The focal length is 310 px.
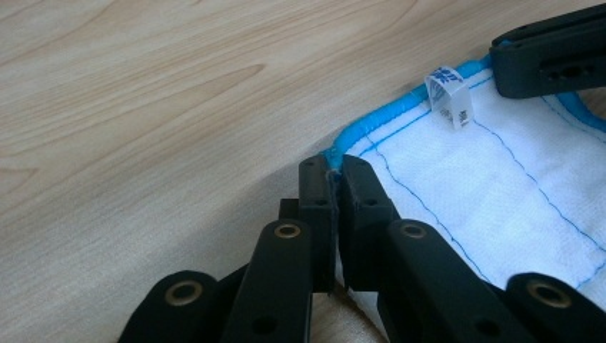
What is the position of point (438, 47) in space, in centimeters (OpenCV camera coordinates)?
(6.7, -6.1, 15.3)

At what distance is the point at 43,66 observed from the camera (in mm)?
121

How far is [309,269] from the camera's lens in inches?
2.37

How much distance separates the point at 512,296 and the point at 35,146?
5.75 inches

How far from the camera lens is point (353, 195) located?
0.078m

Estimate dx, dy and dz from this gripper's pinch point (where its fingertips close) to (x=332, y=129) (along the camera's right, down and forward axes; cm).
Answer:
(0.2, -2.5, 1.3)

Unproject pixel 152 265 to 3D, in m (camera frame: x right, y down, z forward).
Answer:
(-0.048, 0.030, 0.098)

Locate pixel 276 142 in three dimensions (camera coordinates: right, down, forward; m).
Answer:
(-0.010, -0.012, 0.121)

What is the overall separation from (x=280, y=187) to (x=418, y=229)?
0.181ft

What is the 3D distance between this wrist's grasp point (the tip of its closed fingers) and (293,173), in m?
0.015

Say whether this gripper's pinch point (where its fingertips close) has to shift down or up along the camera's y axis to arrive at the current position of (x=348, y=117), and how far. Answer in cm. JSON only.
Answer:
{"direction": "up", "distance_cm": 3.0}

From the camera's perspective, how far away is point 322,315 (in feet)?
0.322

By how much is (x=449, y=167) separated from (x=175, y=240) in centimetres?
9.4

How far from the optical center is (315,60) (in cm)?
13.9

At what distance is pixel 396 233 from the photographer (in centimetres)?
6.9

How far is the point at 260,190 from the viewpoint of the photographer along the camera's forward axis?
0.368ft

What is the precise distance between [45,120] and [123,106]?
0.027 metres

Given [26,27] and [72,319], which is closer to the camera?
[72,319]

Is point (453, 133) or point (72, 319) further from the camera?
point (453, 133)

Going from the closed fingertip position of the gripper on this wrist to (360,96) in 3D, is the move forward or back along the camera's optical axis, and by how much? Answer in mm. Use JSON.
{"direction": "forward", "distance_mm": 21}

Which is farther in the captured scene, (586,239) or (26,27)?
(26,27)

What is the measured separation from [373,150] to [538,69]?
3.15 inches

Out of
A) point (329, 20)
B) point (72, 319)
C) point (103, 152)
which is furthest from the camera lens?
point (329, 20)

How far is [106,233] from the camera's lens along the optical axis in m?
0.100

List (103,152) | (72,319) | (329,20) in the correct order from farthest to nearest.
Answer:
1. (329,20)
2. (103,152)
3. (72,319)

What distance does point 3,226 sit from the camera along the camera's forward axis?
0.318 ft
